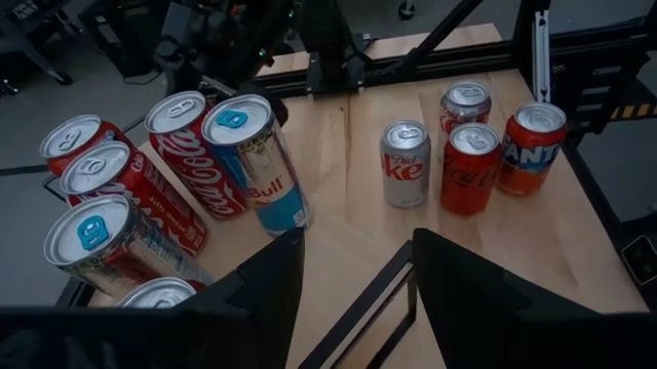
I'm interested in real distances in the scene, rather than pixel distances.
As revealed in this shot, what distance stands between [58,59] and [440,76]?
413.7 centimetres

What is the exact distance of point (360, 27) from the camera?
8.233 ft

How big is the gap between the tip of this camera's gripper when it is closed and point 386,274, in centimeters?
14.7

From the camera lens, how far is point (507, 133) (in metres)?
0.413

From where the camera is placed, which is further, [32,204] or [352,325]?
[32,204]

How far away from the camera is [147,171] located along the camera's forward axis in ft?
0.904

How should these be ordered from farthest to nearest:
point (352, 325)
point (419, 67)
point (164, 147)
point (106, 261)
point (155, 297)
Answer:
point (419, 67) → point (164, 147) → point (352, 325) → point (106, 261) → point (155, 297)

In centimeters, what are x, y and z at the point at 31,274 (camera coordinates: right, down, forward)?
(-147.0, 42.6, 161.4)

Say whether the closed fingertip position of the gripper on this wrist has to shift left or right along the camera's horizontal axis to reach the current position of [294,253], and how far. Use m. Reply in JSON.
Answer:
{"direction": "left", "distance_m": 0.020}

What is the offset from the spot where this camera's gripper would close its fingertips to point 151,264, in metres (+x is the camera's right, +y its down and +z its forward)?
(-0.127, 0.031, 0.106)

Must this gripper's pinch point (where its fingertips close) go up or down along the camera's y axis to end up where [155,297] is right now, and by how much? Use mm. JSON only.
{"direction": "down", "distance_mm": 39}

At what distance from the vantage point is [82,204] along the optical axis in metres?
0.210

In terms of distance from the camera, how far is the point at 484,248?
0.431 meters

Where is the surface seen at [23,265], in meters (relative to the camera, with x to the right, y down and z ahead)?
(-1.552, 0.396, 1.660)

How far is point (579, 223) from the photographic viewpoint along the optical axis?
0.428m

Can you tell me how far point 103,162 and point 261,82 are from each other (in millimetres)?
554

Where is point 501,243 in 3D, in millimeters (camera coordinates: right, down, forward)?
(222, 73, 431)

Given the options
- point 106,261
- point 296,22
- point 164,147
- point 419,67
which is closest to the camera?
point 106,261

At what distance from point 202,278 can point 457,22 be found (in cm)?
58.2

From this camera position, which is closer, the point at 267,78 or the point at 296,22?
the point at 296,22

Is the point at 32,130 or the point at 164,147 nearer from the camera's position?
the point at 164,147

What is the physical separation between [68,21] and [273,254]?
4456 millimetres

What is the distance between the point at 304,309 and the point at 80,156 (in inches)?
8.74

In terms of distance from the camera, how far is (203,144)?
286 mm

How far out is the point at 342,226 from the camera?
1.051 ft

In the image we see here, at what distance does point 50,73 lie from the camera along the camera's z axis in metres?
2.909

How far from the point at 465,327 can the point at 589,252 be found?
439 mm
